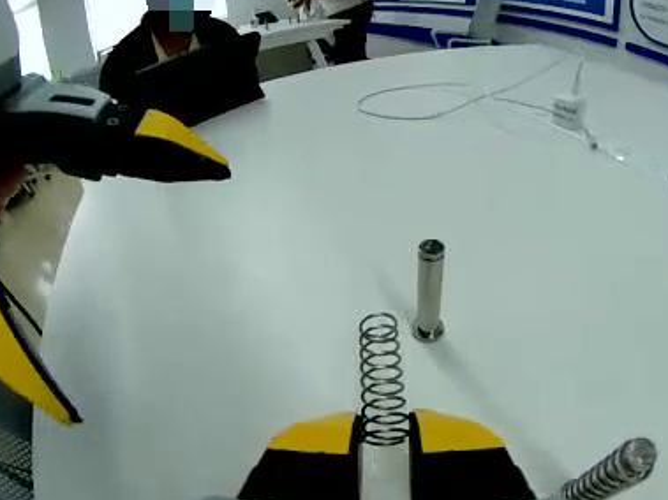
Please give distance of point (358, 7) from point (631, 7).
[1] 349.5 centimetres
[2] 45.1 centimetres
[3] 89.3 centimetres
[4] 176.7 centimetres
[4] 176.7 centimetres
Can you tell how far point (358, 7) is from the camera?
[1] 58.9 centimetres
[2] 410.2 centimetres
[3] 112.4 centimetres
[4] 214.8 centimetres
[4] 214.8 centimetres
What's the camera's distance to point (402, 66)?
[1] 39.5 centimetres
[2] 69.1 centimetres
[2] 69.1 centimetres
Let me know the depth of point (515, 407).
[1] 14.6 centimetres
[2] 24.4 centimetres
[1] 14.6 centimetres
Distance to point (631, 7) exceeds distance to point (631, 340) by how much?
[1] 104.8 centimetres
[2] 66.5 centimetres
[1] 104.8 centimetres
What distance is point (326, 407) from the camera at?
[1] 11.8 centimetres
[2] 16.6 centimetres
[2] 16.6 centimetres
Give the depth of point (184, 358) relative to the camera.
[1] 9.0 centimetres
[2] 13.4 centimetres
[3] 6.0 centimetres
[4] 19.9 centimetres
[4] 19.9 centimetres
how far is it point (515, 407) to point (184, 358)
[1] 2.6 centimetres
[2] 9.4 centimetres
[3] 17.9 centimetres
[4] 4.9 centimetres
[3] 17.9 centimetres
